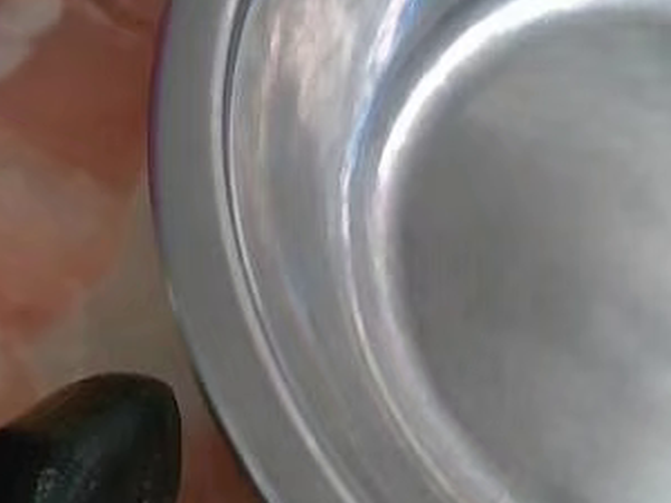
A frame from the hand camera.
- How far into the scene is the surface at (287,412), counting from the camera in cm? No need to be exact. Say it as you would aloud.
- Ten centimetres
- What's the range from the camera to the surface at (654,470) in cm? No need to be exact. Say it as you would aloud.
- Fourteen centimetres
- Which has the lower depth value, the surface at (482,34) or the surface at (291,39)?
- The surface at (291,39)
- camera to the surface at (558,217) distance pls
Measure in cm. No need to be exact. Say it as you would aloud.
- Fifteen centimetres
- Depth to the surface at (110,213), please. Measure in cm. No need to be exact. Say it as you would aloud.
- Fifteen centimetres
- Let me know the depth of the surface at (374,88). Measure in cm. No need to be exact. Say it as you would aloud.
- Fifteen centimetres
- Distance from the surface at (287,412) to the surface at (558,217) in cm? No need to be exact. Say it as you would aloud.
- Seven centimetres
